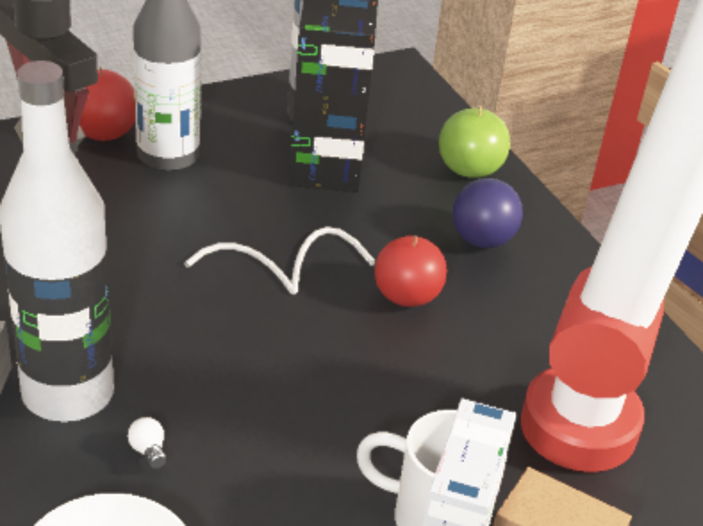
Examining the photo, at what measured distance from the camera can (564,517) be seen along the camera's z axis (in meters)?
0.935

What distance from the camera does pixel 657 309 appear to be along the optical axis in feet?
3.217

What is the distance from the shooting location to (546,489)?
37.62 inches

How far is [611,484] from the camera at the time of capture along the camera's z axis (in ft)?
3.408

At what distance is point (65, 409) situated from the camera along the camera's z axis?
103.2cm

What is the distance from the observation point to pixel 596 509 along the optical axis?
3.100ft

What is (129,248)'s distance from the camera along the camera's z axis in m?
1.219
